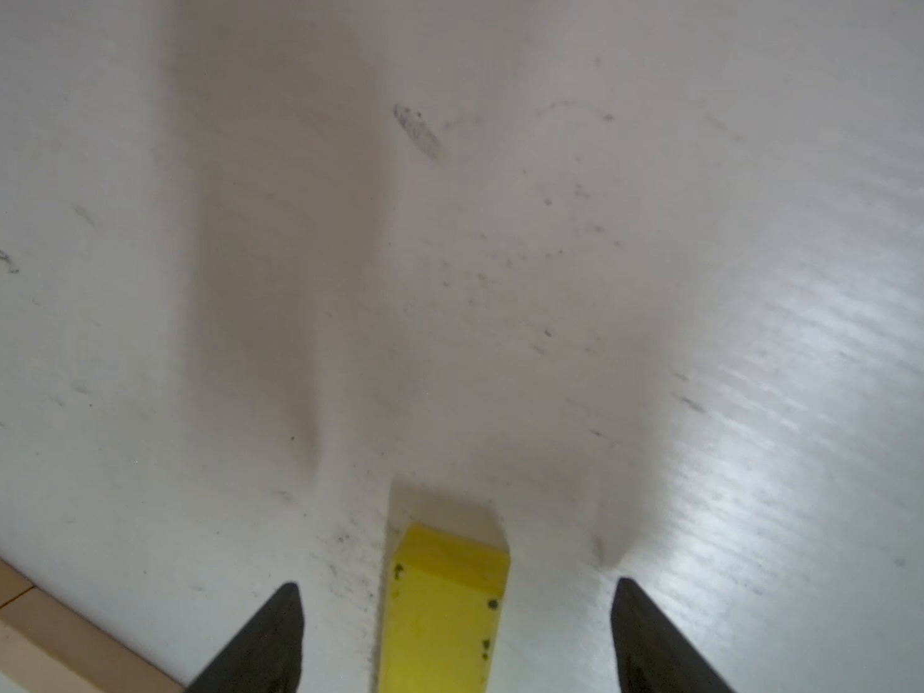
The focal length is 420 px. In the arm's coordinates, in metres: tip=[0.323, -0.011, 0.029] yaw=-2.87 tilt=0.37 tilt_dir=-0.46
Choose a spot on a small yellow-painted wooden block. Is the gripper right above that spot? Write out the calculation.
Small yellow-painted wooden block: at (442, 649)
Going straight down, the gripper lands at: (453, 592)
Error right in the image ≈ -0.004 m
Error up in the image ≈ -0.017 m
Image right, in the arm's axes = (cos(yaw), sin(yaw)) = (cos(-2.87), sin(-2.87)) = (-0.963, -0.268)
Image up, in the arm's axes = (-sin(yaw), cos(yaw)) = (0.268, -0.963)
Move = error right * image right + error up * image up = -0.004 * (-0.963, -0.268) + (-0.017) * (0.268, -0.963) = (-0.001, 0.017) m
Goal = tip + move = (0.323, -0.011) + (-0.001, 0.017) = (0.322, 0.006) m
Distance to move = sqrt((-0.001)^2 + 0.017^2) = 0.017 m
Lined up (within 0.02 m)? 0.017 < 0.02, so yes
